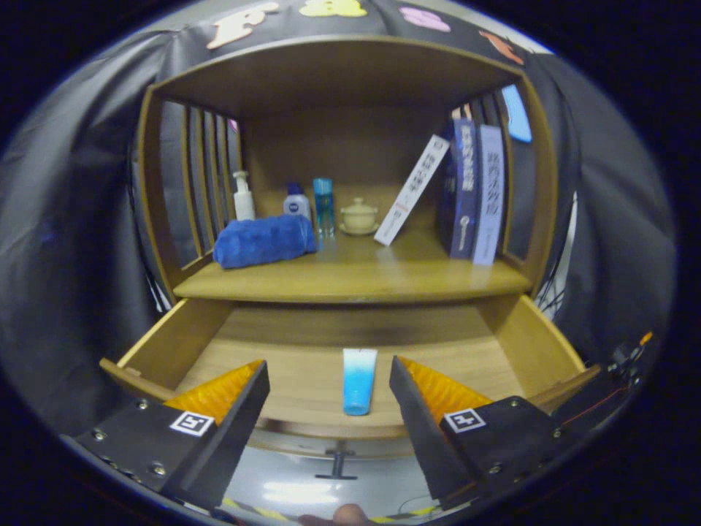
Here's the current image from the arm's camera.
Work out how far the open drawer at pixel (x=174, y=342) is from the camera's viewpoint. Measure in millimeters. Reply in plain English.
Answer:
The estimated depth of the open drawer at pixel (x=174, y=342) from the camera is 243 mm.
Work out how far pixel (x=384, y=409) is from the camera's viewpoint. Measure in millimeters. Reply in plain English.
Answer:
The estimated depth of pixel (x=384, y=409) from the camera is 228 mm.
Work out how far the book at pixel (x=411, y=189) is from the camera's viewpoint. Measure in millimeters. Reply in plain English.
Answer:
The estimated depth of the book at pixel (x=411, y=189) from the camera is 395 mm.
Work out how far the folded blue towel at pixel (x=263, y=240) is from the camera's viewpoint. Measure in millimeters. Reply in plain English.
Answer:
The estimated depth of the folded blue towel at pixel (x=263, y=240) from the camera is 354 mm.
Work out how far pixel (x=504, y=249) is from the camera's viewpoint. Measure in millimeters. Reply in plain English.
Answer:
The estimated depth of pixel (x=504, y=249) from the camera is 352 mm.
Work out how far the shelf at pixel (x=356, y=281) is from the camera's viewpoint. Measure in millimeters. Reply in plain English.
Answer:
The estimated depth of the shelf at pixel (x=356, y=281) from the camera is 310 mm.
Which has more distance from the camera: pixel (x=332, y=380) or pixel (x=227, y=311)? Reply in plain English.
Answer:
Comparing how far pixel (x=227, y=311) and pixel (x=332, y=380) are from the camera, the farther is pixel (x=227, y=311).
